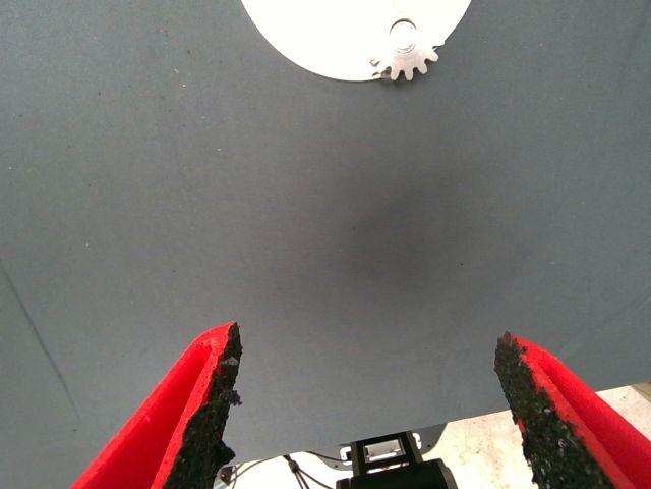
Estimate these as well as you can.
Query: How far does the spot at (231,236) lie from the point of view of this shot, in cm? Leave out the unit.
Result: 26.7
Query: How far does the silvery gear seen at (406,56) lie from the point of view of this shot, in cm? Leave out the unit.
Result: 23.3
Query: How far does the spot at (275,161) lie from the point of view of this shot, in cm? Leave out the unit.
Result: 25.3
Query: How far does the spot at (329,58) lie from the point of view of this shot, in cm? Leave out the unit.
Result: 23.2
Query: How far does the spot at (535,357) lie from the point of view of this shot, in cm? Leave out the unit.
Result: 8.8
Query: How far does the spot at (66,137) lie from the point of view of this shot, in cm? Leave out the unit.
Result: 23.8
